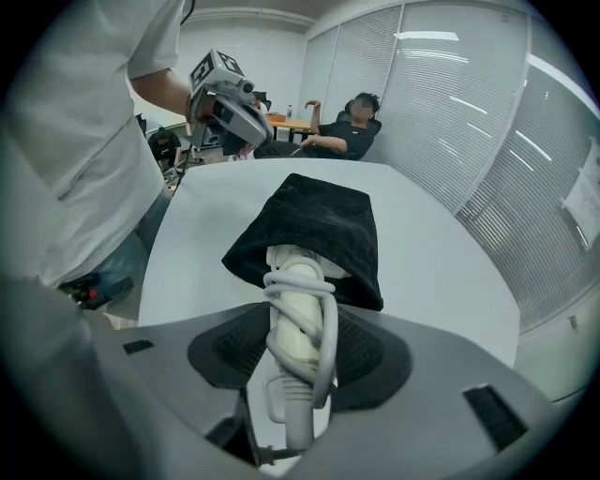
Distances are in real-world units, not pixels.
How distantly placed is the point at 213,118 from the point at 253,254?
0.24m

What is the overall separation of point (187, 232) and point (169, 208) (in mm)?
122

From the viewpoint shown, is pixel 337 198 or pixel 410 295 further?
pixel 337 198

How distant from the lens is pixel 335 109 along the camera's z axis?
1577 mm

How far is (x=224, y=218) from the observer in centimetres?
28.2

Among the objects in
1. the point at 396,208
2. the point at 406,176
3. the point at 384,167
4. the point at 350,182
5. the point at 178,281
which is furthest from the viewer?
the point at 406,176

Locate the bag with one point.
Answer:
(314, 230)

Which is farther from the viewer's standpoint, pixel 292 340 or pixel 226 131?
pixel 226 131

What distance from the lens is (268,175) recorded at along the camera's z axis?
0.42 metres

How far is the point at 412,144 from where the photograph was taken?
0.89 meters

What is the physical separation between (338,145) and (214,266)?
3.695 feet

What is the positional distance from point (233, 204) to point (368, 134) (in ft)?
3.97

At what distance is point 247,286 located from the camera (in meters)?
0.20

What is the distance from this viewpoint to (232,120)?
0.532 ft

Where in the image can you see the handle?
(298,309)

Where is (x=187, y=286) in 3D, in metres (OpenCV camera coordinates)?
(-0.177, 0.079, 0.182)

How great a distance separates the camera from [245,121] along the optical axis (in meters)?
0.16

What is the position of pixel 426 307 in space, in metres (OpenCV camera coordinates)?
(0.235, 0.133, 0.199)

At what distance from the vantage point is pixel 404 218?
0.37 metres
